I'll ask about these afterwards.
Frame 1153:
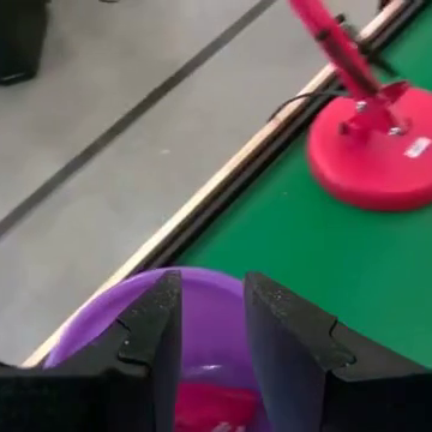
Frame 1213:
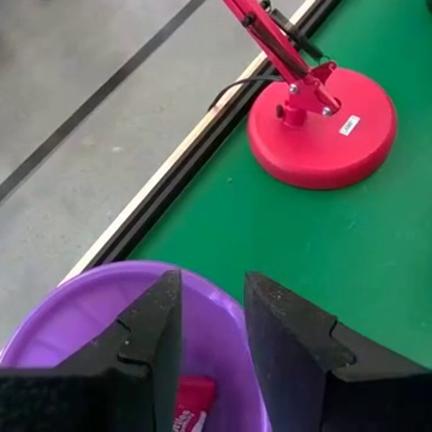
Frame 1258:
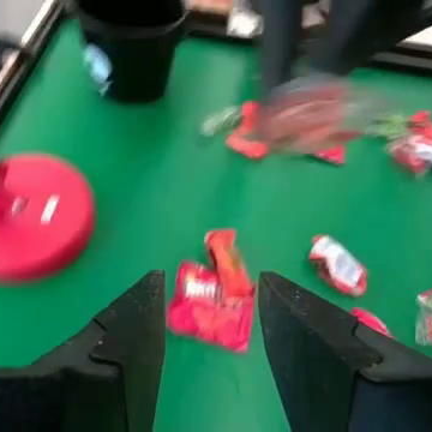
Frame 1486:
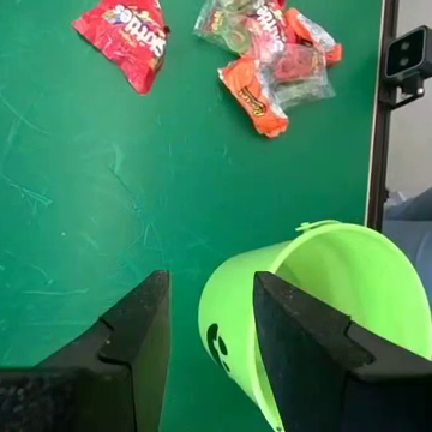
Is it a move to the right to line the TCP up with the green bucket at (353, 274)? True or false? True.
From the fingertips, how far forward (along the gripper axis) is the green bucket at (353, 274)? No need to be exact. The green bucket at (353, 274) is 18cm ahead.
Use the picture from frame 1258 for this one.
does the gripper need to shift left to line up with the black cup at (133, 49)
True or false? True.
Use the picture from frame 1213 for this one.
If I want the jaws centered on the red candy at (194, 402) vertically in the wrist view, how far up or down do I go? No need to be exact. I'd say 19cm down.
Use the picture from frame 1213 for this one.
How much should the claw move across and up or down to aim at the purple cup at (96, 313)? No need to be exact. 7cm left and 10cm down.
